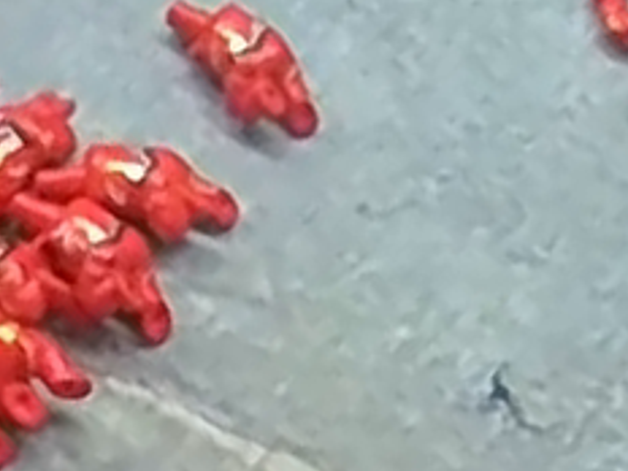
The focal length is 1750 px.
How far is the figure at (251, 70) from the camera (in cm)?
39.9
